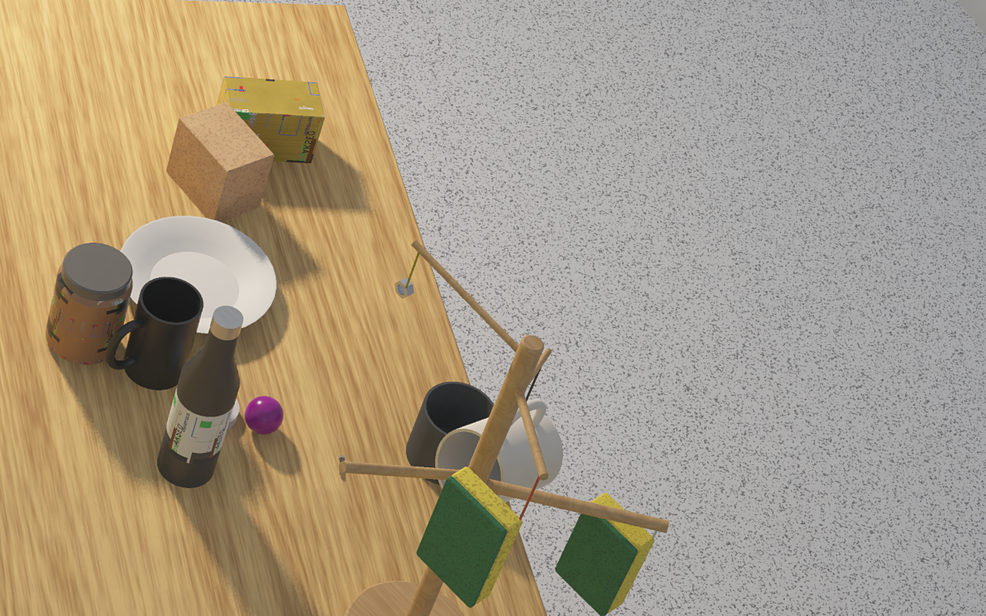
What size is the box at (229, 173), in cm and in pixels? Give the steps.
True size ≈ 13.9 cm
Edge pixels: (180, 117), (259, 207)
Size in the image = sqrt((259 - 180)^2 + (207 - 117)^2) = 120 px
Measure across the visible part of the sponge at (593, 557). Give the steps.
True size ≈ 7.4 cm
Edge pixels: (566, 544), (635, 578)
Size in the image = sqrt((635 - 566)^2 + (578 - 544)^2) = 77 px
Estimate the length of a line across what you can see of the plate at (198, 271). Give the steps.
True size ≈ 17.4 cm
Edge pixels: (127, 238), (269, 305)
Size in the image = sqrt((269 - 127)^2 + (305 - 238)^2) = 157 px
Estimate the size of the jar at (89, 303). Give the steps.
True size ≈ 13.1 cm
Edge pixels: (75, 363), (103, 244)
Size in the image = sqrt((103 - 75)^2 + (363 - 244)^2) = 122 px
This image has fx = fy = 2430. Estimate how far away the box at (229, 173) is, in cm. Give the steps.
Distance from the camera = focal length * true size / size in the image = 2430 * 13.9 / 120 = 281.5 cm
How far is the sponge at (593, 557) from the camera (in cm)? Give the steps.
Distance from the camera = focal length * true size / size in the image = 2430 * 7.4 / 77 = 233.5 cm
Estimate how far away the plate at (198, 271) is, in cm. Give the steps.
Distance from the camera = focal length * true size / size in the image = 2430 * 17.4 / 157 = 269.3 cm
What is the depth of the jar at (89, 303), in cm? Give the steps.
Distance from the camera = focal length * true size / size in the image = 2430 * 13.1 / 122 = 260.9 cm
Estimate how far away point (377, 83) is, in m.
4.427
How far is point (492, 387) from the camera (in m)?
3.992
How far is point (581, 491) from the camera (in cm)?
389.1
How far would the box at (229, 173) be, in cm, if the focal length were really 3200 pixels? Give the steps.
Distance from the camera = focal length * true size / size in the image = 3200 * 13.9 / 120 = 370.7 cm
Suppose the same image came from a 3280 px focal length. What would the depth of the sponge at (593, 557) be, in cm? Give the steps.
Distance from the camera = focal length * true size / size in the image = 3280 * 7.4 / 77 = 315.2 cm
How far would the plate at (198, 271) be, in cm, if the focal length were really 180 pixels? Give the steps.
Distance from the camera = focal length * true size / size in the image = 180 * 17.4 / 157 = 19.9 cm
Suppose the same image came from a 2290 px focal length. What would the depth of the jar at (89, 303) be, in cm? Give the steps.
Distance from the camera = focal length * true size / size in the image = 2290 * 13.1 / 122 = 245.9 cm
